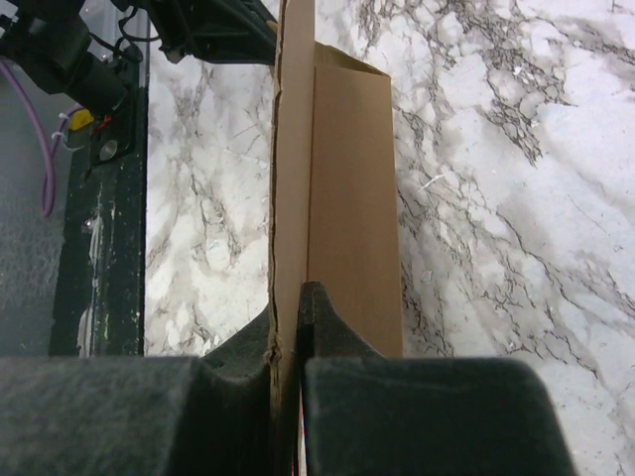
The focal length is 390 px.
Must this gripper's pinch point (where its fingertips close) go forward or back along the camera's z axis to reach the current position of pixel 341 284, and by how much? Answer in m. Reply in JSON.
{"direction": "forward", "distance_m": 0.045}

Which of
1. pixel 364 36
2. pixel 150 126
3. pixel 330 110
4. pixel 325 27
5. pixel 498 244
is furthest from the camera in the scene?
pixel 150 126

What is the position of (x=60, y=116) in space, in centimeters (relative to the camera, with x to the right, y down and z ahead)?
(-39.1, -18.6, 58.3)

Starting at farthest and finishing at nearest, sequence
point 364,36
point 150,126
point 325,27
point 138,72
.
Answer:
point 138,72, point 150,126, point 325,27, point 364,36

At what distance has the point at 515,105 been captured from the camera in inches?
12.40

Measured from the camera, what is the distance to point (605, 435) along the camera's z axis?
223mm

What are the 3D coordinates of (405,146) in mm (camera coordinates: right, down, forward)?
(75, -82, 342)

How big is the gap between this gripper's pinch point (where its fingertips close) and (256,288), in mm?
209

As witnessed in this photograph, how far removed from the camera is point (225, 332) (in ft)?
1.138

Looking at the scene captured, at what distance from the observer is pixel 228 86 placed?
0.463m

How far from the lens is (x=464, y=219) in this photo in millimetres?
299

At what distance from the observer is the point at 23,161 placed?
0.589 m

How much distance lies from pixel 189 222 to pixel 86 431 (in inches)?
15.76

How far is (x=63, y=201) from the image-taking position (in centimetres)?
51.0

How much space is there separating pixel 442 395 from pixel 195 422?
2.1 cm

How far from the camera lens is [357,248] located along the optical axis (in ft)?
0.661

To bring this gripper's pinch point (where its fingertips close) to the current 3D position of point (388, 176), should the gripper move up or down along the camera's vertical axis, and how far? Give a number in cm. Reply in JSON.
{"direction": "up", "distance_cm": 5.3}

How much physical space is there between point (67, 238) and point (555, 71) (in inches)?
21.49

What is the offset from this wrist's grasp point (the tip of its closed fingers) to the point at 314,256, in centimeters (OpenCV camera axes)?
(0.4, -1.0, 4.6)

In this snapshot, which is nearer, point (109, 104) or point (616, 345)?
point (616, 345)

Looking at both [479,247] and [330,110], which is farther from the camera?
[479,247]

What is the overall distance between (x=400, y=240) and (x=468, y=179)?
2.84 inches

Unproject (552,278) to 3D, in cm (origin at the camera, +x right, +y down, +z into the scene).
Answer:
(15.8, 2.6, 26.2)

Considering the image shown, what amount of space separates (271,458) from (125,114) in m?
0.550

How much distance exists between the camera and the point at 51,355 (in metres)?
0.418

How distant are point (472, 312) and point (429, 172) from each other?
0.394 ft

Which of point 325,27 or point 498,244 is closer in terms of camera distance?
point 498,244
